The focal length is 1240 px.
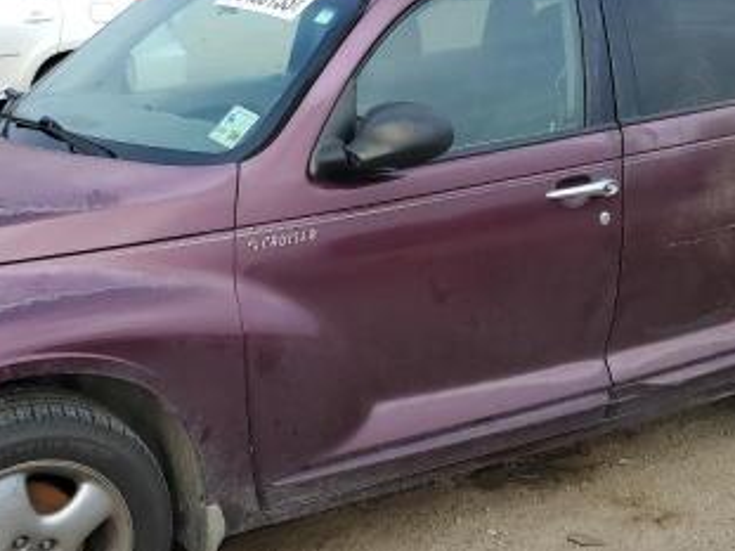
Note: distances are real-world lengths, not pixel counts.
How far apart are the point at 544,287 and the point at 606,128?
0.48 meters

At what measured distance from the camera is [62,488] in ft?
9.36

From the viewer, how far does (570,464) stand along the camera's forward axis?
4152mm

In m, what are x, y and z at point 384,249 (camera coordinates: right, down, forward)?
(0.04, -0.07, 3.16)

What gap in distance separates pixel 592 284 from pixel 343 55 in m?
0.97

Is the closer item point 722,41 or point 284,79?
point 284,79

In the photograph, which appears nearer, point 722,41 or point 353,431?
point 353,431

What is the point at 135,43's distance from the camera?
3.84 metres

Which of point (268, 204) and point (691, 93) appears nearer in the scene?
point (268, 204)

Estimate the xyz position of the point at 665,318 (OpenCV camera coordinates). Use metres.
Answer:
(0.87, 0.12, 3.73)

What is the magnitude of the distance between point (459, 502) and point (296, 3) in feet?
5.21

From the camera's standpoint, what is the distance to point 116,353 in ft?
9.21

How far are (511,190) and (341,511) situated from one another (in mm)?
1150

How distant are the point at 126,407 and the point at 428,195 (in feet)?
3.07

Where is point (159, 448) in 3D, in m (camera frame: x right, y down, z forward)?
(-0.52, 0.43, 3.08)

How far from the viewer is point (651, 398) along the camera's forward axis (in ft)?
12.2

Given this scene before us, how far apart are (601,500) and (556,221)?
1.00 m

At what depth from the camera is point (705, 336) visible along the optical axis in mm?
3838

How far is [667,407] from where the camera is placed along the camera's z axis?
12.5 ft

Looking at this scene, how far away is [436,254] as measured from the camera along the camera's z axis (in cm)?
324

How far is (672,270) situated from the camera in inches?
145
